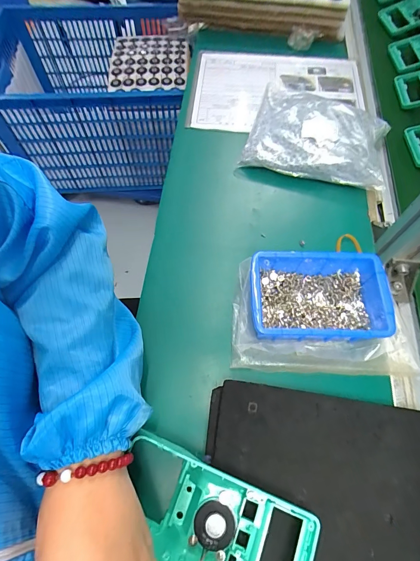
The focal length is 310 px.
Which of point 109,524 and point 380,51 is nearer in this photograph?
point 109,524

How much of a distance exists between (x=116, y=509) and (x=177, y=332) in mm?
232

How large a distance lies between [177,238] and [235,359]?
18.0cm

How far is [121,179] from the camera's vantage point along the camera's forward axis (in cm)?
113.3

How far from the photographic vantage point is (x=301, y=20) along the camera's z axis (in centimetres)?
58.7

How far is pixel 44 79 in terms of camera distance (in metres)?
1.208

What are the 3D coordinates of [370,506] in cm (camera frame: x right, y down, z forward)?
(14.1, 19.8, 27.1)

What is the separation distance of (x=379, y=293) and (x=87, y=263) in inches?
12.13

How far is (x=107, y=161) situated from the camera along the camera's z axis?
1.051m

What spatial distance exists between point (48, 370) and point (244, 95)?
54.5cm

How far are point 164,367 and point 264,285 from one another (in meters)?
0.181

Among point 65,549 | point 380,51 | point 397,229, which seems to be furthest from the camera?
point 380,51

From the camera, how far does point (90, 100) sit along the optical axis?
0.859 metres

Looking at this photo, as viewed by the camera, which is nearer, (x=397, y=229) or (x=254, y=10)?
(x=397, y=229)

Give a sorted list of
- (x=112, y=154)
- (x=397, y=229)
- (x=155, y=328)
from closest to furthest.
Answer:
(x=397, y=229) → (x=155, y=328) → (x=112, y=154)

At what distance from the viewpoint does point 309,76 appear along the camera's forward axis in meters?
0.580

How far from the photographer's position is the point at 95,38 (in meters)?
1.040

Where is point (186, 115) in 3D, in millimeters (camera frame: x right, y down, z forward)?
(-42, -287, 539)

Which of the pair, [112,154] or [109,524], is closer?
[109,524]

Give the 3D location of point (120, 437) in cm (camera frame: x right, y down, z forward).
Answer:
(-7.0, 12.2, 24.2)

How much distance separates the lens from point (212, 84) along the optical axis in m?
0.571

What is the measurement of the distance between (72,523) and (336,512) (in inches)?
8.38

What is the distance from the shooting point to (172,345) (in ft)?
1.424
